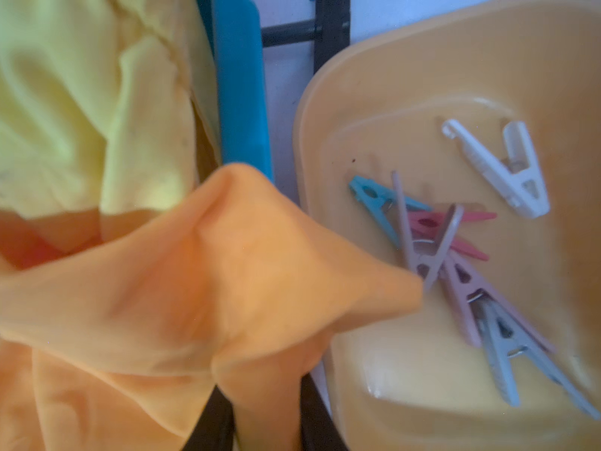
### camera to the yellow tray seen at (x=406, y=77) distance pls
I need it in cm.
Roughly 17.6 cm.

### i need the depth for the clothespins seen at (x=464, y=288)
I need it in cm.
Roughly 18.2 cm.

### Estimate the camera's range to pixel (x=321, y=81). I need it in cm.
Roughly 14.6 cm.

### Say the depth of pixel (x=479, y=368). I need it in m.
Roughly 0.182 m.

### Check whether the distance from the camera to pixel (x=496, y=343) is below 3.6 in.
No.

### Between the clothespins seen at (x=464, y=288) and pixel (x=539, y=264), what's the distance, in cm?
Roughly 4.8 cm.

